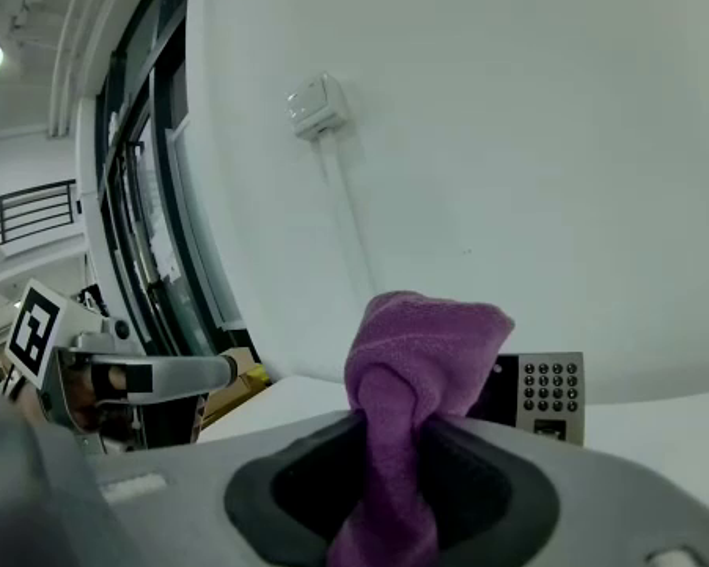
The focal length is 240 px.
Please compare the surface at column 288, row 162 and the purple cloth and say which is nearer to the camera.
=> The purple cloth.
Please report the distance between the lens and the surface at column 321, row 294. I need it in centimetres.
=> The surface at column 321, row 294 sits about 46.5cm away.
